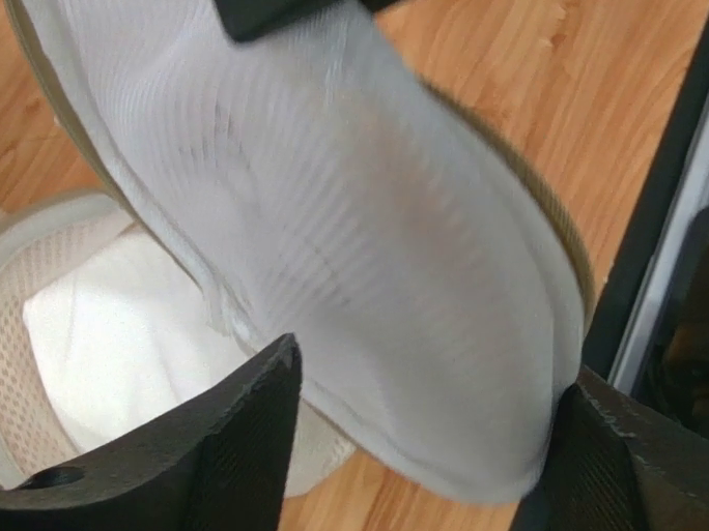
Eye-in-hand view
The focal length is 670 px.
The z-distance from the camera to the spot at pixel column 79, row 295 is 0.318 m.
Of the spot at pixel column 688, row 28 and the spot at pixel column 45, row 346, the camera is closer to the spot at pixel column 45, row 346.
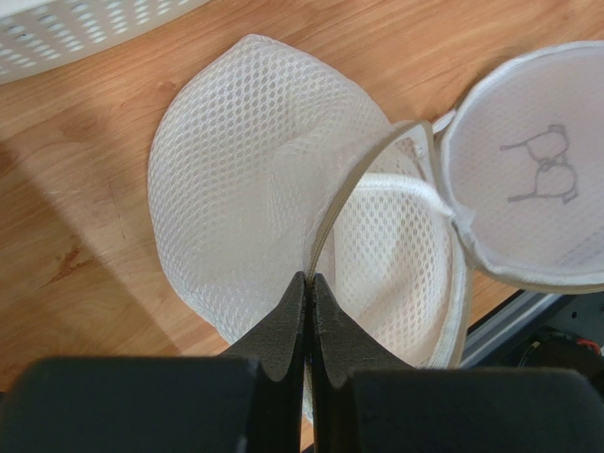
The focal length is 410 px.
The z-distance from the camera to the spot at pixel column 582, row 34 is 0.311 m.
Of the spot at pixel column 523, row 28 and the spot at pixel column 207, row 30, the camera is closer to the spot at pixel column 207, row 30.
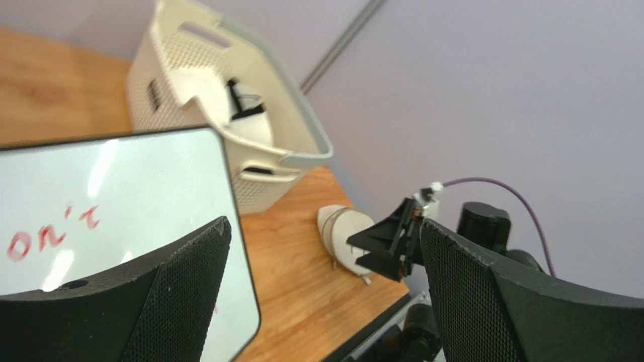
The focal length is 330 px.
The z-distance from the camera to the spot at pixel column 246, row 280 is 0.446 m.
Of the spot at pixel column 544, row 41 and the spot at pixel column 581, row 339, the camera is closer to the spot at pixel column 581, row 339.
